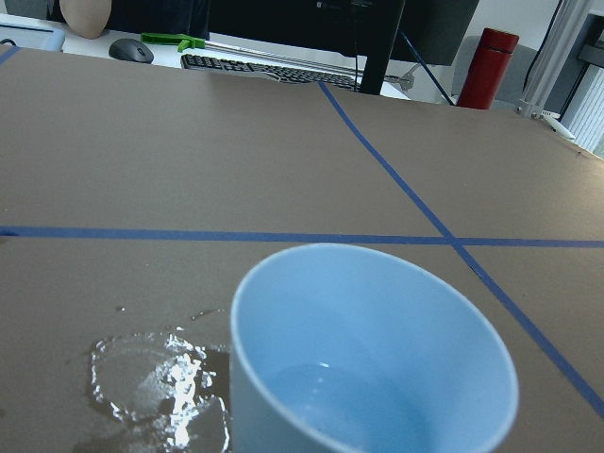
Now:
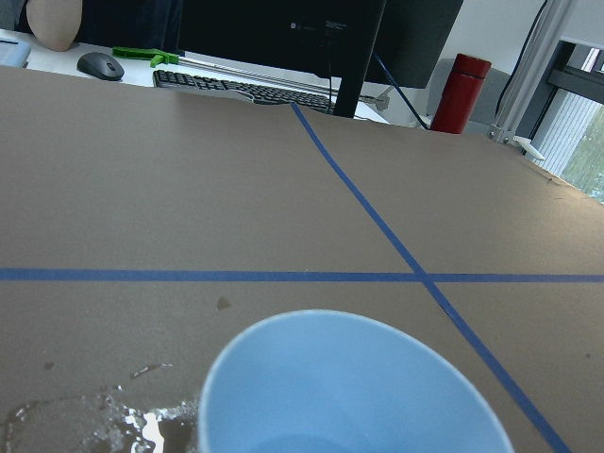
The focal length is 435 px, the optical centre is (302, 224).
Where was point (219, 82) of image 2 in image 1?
[245, 65]
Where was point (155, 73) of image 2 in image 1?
[183, 57]
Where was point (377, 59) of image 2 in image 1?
[403, 36]
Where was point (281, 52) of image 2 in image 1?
[307, 32]
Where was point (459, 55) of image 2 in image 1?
[486, 29]
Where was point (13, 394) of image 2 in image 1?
[92, 329]
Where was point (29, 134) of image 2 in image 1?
[78, 113]
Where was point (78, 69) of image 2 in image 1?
[110, 55]
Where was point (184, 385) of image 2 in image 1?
hidden
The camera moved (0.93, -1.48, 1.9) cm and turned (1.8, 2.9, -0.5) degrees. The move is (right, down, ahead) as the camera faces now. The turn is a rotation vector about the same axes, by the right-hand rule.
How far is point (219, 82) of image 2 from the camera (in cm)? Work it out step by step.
Match in image 1: (245, 65)
Lens distortion: small
Corrected for the turn = (245, 65) rotated by (-1.8, -2.9, 0.5) degrees = (225, 79)
Parallax in x = 225 - 219 = 6 px, too small to triangulate
Estimated depth: about 101.2 cm
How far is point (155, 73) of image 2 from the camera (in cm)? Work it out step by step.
Match in image 1: (183, 57)
Lens distortion: small
Corrected for the turn = (183, 57) rotated by (-1.8, -2.9, 0.5) degrees = (162, 69)
Parallax in x = 162 - 155 = 7 px, too small to triangulate
Estimated depth: about 96.4 cm
